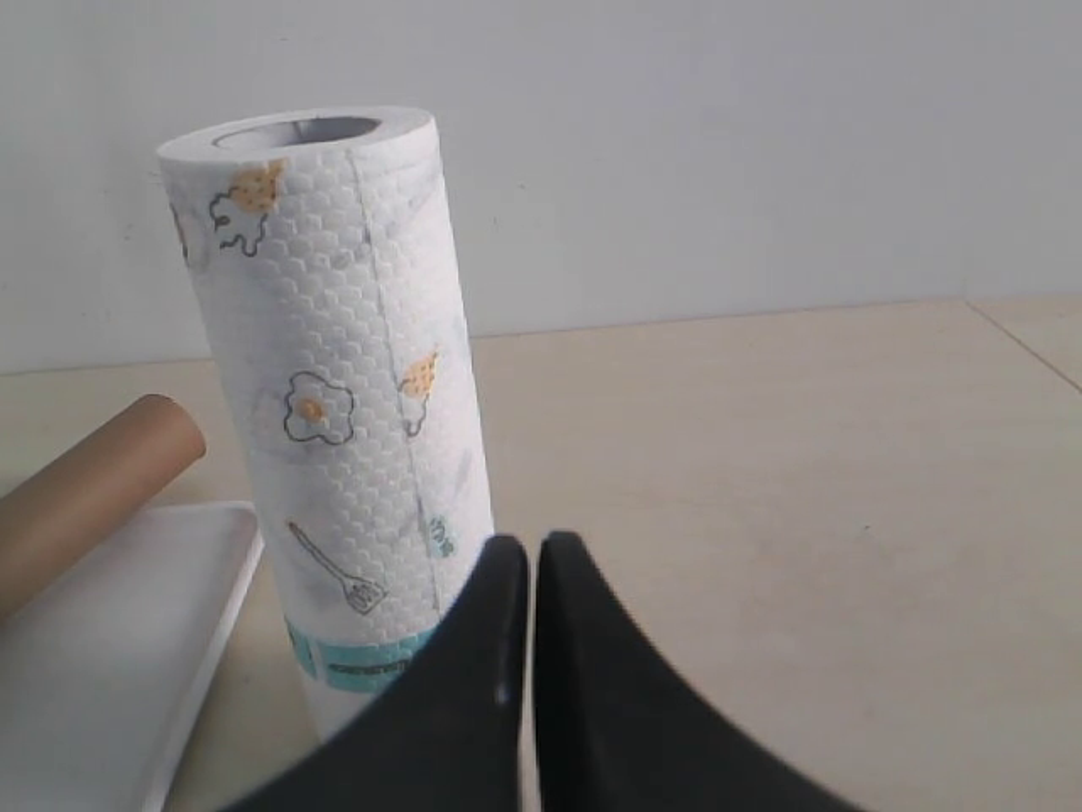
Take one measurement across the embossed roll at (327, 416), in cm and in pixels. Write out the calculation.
Physical size ≈ 7.5 cm
Edge pixels: (242, 439), (473, 378)
Size in the image = √((473 − 242)² + (439 − 378)²) = 239 px
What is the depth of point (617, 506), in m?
0.48
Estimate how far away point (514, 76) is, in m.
0.61
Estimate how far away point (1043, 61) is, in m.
0.61
